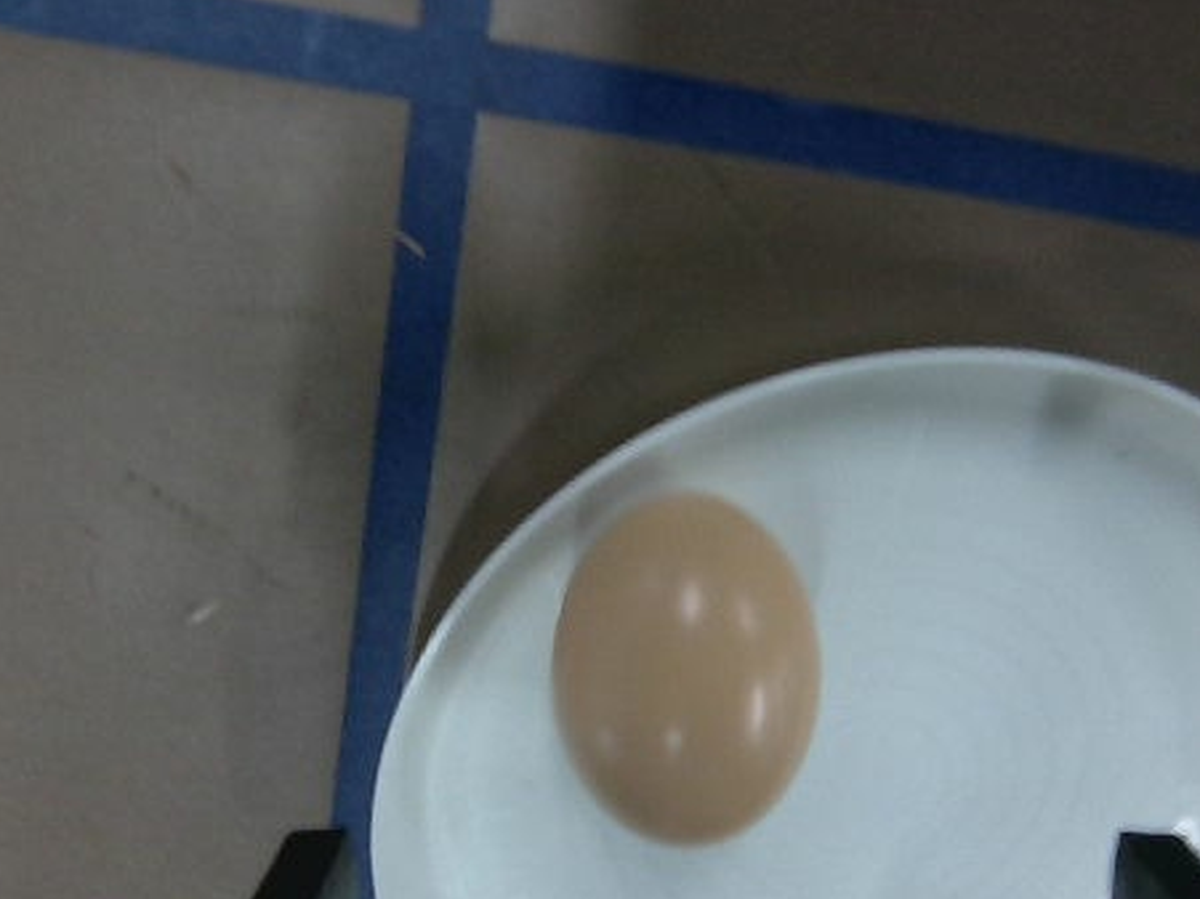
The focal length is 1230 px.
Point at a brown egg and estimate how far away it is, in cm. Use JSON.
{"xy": [687, 652], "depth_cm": 20.9}
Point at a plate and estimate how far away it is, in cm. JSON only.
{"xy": [1102, 618], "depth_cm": 22.8}
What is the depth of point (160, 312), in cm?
19.5
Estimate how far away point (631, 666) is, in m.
0.21
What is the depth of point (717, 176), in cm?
19.3
